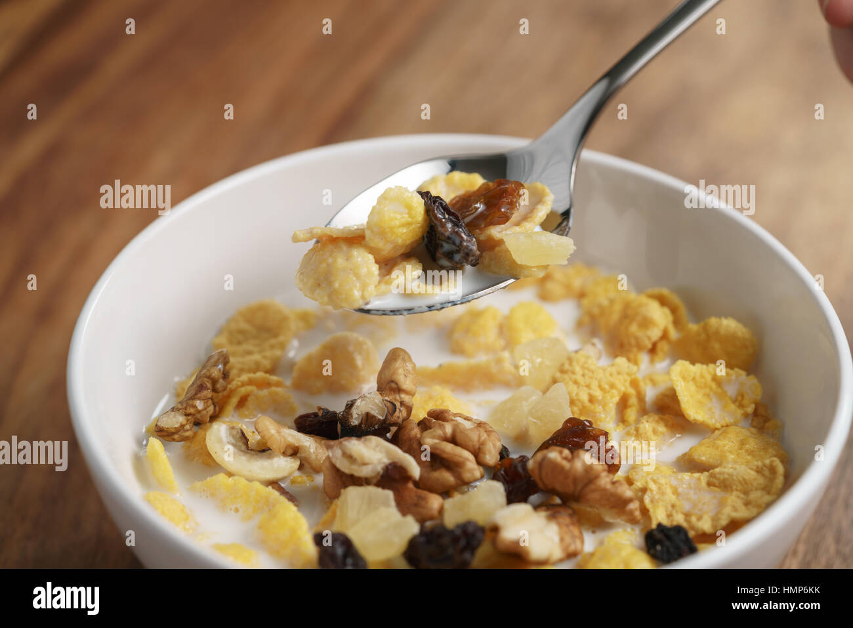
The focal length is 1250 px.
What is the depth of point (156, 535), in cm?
20.3
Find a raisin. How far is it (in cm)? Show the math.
Position in the image: (444, 546)
Endpoints: (404, 556), (485, 535)
Size in the image = √((485 - 404)² + (556 - 535)²) = 84 px
True size ≈ 1.4 cm
Distance from the camera = focal length × true size / size in the image = 1250 × 1.4 / 84 = 20.8 cm
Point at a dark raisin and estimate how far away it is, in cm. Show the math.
Position in the image: (583, 440)
Endpoints: (556, 431), (619, 453)
Size in the image = √((619 - 556)² + (453 - 431)²) = 67 px
True size ≈ 1.2 cm
Distance from the camera = focal length × true size / size in the image = 1250 × 1.2 / 67 = 22.4 cm
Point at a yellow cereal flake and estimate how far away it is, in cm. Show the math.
Position in the image: (713, 496)
Endpoints: (647, 508), (783, 482)
Size in the image = √((783 - 647)² + (508 - 482)²) = 138 px
True size ≈ 2.5 cm
Distance from the camera = focal length × true size / size in the image = 1250 × 2.5 / 138 = 22.6 cm
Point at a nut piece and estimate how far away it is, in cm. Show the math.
Position in the image: (583, 483)
Endpoints: (533, 457), (639, 511)
Size in the image = √((639 - 533)² + (511 - 457)²) = 119 px
True size ≈ 2.1 cm
Distance from the camera = focal length × true size / size in the image = 1250 × 2.1 / 119 = 22.1 cm
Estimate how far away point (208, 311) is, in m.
0.280
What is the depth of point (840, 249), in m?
0.312
